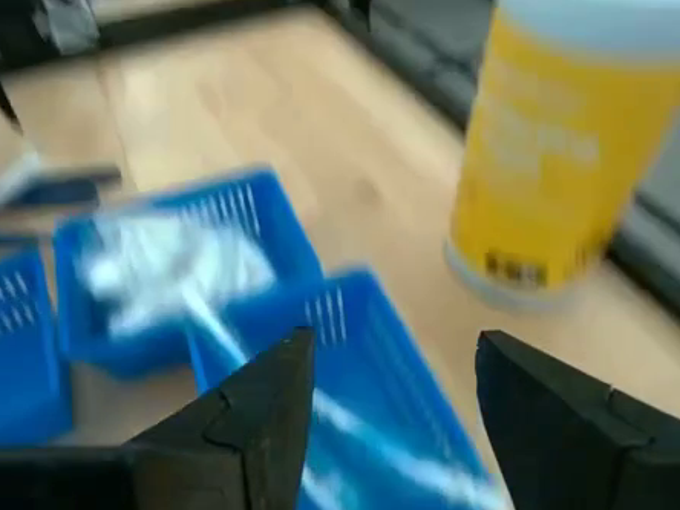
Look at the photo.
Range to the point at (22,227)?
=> roughly 0.404 metres
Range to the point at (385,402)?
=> roughly 0.296 metres
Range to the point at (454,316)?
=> roughly 0.338 metres
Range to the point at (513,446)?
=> roughly 0.084 metres
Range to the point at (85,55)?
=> roughly 0.590 metres
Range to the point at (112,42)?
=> roughly 0.593 metres
